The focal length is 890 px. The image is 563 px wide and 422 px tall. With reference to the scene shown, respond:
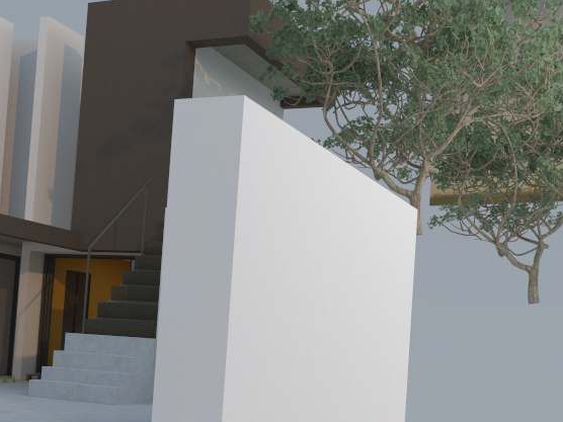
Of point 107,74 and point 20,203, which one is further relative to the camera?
point 20,203

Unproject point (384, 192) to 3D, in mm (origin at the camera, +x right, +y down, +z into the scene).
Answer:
(934, -160, 8235)

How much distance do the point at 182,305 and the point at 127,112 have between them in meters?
8.29

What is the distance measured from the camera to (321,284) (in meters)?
6.76

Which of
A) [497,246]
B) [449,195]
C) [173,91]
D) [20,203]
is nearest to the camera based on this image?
[173,91]

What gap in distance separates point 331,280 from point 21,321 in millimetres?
8323

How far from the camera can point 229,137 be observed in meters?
5.52

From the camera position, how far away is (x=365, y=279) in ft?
25.4

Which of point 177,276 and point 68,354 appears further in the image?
point 68,354

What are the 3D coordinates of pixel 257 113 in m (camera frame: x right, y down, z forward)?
(-0.15, -0.60, 5.70)

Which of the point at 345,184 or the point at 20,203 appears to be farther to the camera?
the point at 20,203

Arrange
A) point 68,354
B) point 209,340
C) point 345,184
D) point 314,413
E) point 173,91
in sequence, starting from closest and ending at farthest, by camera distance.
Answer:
point 209,340, point 314,413, point 345,184, point 68,354, point 173,91

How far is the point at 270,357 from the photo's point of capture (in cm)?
589

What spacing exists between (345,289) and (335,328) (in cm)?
37

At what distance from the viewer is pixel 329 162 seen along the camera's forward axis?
6903mm

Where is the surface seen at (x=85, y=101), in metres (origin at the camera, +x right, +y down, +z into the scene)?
(-2.95, -1.63, 13.65)

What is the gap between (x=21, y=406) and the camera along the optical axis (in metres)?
8.36

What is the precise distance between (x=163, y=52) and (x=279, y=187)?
25.3ft

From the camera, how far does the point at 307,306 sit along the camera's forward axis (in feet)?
21.3

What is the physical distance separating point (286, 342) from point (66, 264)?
31.1 feet

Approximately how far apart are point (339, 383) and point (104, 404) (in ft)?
10.6

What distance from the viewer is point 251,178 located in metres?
5.61

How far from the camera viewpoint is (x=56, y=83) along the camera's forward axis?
14734mm
